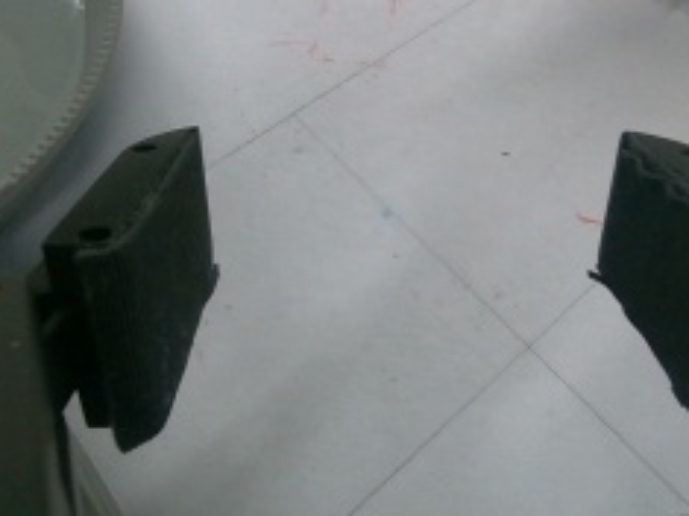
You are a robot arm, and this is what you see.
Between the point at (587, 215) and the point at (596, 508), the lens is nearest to the point at (596, 508).
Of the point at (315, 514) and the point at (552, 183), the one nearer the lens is the point at (315, 514).
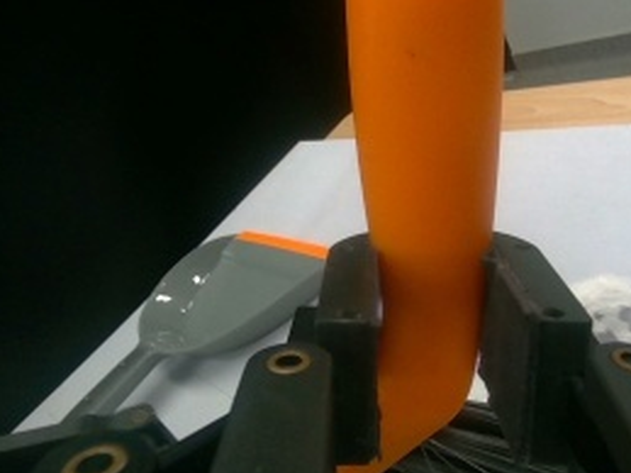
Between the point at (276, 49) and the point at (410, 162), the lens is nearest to the point at (410, 162).
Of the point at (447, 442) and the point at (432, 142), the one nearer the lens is the point at (432, 142).
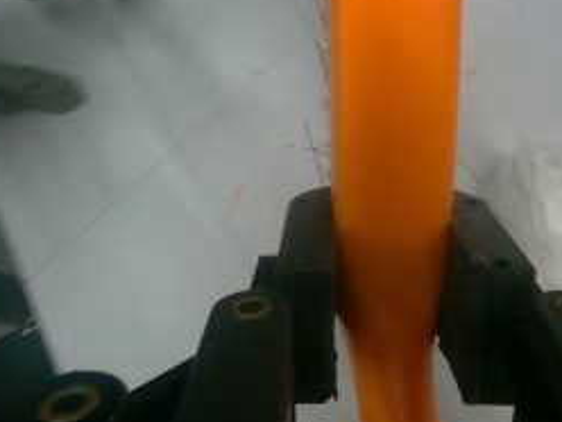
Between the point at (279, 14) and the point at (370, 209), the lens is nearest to the point at (370, 209).
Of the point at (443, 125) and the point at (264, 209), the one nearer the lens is the point at (443, 125).
